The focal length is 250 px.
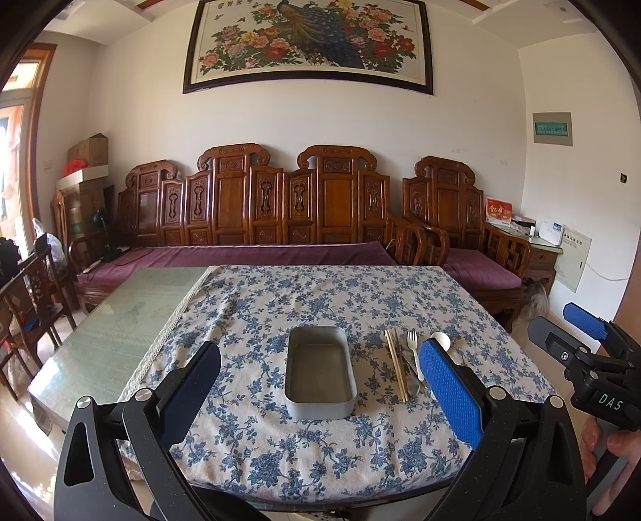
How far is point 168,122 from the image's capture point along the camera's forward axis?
1333mm

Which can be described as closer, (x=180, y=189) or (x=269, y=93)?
(x=269, y=93)

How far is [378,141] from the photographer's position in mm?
1484

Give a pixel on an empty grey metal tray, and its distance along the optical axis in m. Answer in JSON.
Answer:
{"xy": [320, 372], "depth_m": 0.483}

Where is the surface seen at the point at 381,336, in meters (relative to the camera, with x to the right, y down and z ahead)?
(0.154, 0.160, 0.594)

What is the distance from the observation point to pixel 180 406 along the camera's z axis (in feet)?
0.24

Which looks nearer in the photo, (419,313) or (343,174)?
(419,313)

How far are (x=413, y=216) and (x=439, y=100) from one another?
957mm

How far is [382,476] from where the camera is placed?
0.885ft

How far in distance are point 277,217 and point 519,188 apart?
209.3cm

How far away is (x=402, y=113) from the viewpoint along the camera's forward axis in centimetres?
139.5

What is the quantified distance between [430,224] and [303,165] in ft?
3.14

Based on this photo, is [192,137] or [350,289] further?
[192,137]

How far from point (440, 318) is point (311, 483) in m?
0.57

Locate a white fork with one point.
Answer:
(414, 348)

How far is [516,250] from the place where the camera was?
48.47 inches

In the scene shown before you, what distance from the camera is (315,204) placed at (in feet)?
5.11

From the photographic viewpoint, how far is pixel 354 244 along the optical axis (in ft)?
5.18

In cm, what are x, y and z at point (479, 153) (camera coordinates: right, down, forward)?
(126.1, -94.7, 148.4)

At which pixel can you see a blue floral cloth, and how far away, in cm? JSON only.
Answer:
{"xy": [320, 296], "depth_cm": 77.1}

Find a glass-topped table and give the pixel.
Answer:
[112,320]
